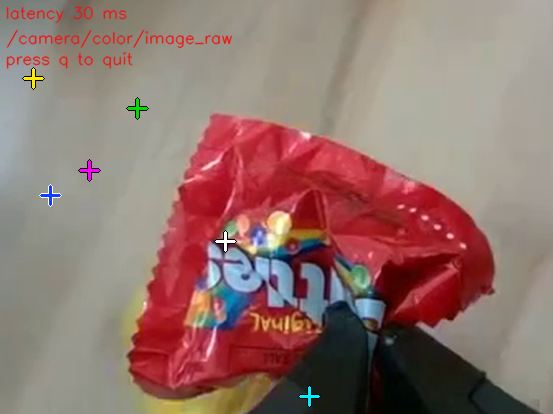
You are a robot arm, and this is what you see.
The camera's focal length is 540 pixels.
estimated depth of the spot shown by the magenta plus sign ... 210 millimetres
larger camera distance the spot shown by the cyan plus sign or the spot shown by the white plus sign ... The spot shown by the white plus sign
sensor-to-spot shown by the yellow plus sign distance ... 224 millimetres
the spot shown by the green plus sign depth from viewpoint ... 214 millimetres
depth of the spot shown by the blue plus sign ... 210 millimetres
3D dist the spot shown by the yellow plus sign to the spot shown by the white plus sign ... 149 millimetres
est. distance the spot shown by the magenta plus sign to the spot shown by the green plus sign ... 30 millimetres
